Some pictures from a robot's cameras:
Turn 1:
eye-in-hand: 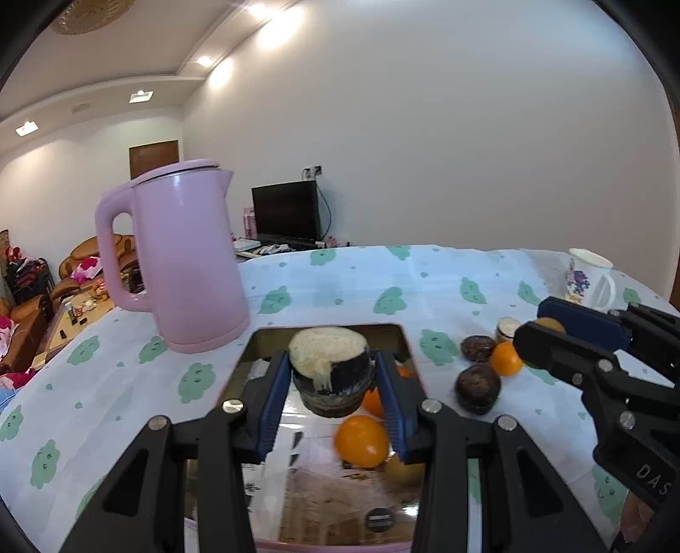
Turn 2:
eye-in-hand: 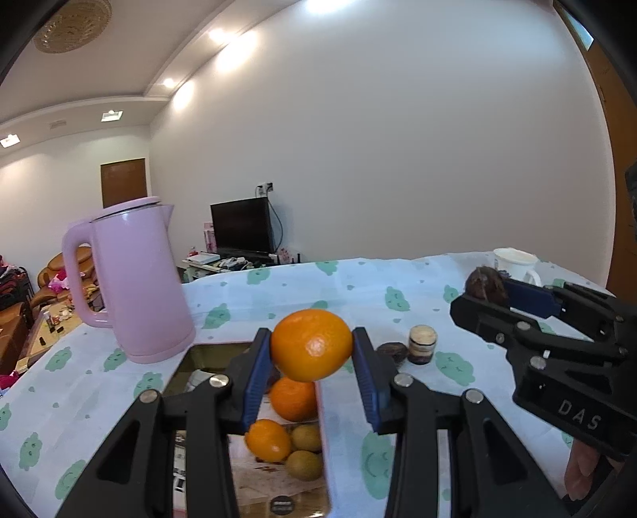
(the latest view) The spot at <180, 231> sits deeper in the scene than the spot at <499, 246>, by 1.90 metres.
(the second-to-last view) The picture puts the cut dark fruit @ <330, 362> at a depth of 0.10 metres.
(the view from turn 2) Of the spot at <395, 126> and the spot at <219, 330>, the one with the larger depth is the spot at <395, 126>.
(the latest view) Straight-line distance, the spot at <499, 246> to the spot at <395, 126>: 0.91 metres.
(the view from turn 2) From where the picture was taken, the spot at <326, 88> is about 1.32 metres away.
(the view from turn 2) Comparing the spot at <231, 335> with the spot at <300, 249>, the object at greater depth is the spot at <300, 249>.
